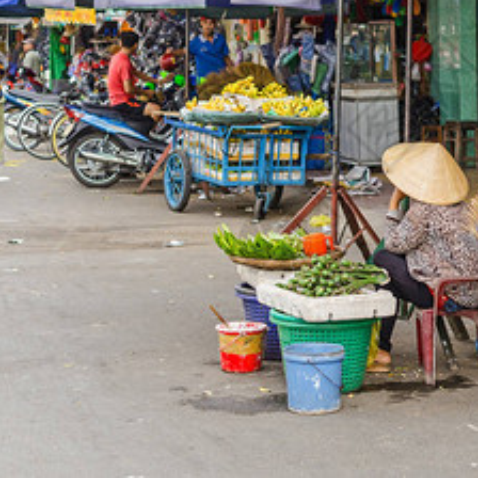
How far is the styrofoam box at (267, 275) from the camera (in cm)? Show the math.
Opposite edges: (235, 267), (293, 274)
Physical size ≈ 30.3 cm
Size in pixels = √((293 - 235)² + (274 - 267)²) = 58 px
Focal length ≈ 1250 px
Distance = focal length · physical size / size in pixels = 1250 · 30.3 / 58 = 653.0 cm
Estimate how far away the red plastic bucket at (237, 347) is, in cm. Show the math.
Opposite edges: (241, 320), (240, 373)
Physical size ≈ 26.7 cm
Size in pixels = √((241 - 240)² + (373 - 320)²) = 53 px
Distance = focal length · physical size / size in pixels = 1250 · 26.7 / 53 = 629.7 cm
